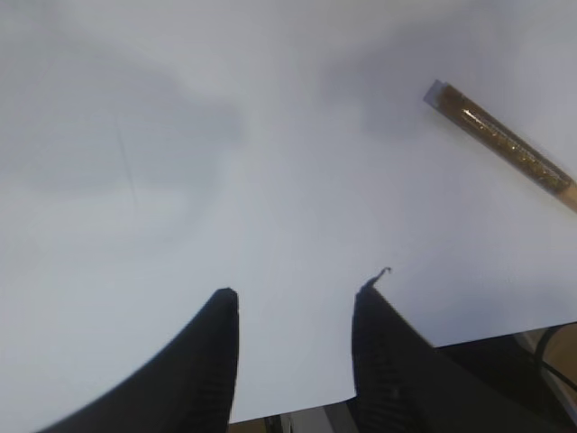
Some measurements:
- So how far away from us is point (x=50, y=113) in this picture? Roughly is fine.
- Its depth is about 238 mm.
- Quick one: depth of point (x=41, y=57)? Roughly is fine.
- 233 mm from the camera.
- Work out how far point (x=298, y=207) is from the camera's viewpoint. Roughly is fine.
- That's 263 mm.
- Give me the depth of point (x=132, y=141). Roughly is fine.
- Roughly 245 mm.
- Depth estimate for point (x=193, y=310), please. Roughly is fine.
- Approximately 266 mm.
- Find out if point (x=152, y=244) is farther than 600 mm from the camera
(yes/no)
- no
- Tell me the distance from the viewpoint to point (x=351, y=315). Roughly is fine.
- It's about 279 mm away.
